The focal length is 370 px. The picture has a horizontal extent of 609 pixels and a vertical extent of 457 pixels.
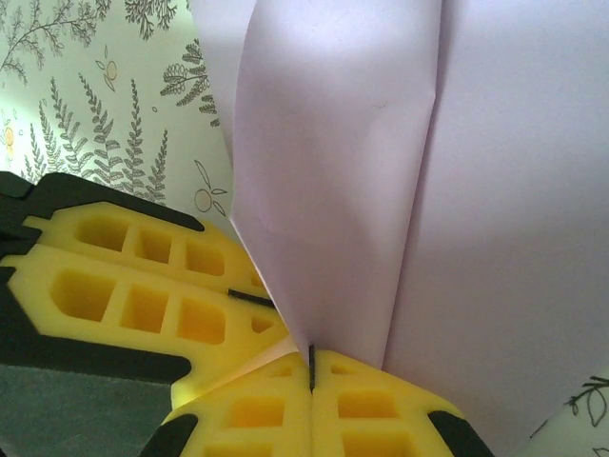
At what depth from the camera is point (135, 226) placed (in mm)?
89

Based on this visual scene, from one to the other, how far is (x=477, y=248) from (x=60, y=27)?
201mm

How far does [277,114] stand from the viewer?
3.63 inches

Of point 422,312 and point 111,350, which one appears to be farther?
point 422,312

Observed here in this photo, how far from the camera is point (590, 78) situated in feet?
0.206

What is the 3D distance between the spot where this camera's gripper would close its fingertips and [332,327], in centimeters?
1.2

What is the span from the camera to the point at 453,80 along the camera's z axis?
0.248ft

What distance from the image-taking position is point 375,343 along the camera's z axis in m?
0.092

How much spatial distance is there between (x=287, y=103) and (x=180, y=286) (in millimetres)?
50

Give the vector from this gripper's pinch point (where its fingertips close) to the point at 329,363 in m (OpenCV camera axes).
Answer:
(0.004, -0.006, -0.011)

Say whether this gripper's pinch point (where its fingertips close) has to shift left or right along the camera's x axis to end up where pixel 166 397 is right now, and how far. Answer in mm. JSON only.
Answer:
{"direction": "left", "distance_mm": 27}

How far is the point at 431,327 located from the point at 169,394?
5.7 cm

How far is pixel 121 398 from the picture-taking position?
0.211 feet

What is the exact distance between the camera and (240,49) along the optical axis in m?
0.108

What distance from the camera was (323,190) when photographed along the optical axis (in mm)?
91

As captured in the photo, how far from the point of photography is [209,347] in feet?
0.245

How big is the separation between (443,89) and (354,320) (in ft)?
0.185

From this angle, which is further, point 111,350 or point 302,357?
point 302,357

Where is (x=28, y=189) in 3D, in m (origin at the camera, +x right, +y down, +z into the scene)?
(-0.061, -0.008, 0.080)

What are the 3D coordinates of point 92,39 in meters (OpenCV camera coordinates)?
(-0.090, -0.079, 0.154)

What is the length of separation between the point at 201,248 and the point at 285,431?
0.053m

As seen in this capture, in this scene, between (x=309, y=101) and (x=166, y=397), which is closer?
(x=166, y=397)

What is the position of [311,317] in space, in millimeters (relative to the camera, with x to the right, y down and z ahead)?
(1, 22, 93)

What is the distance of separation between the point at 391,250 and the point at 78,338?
6.5 cm

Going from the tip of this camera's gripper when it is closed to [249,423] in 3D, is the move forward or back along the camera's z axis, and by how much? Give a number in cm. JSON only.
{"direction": "back", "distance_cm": 2.2}
